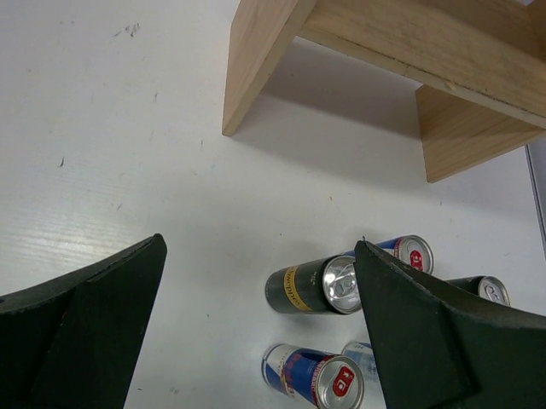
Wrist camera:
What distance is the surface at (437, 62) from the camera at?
I'd estimate 34.9 cm.

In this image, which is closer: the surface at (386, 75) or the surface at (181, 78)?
The surface at (181, 78), I think.

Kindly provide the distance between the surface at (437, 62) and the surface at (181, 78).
About 32.4 cm.

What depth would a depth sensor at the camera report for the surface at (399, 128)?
61.8 cm from the camera.

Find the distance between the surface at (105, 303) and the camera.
Approximately 9.8 cm.

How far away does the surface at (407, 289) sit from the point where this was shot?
The depth is 9.3 cm.

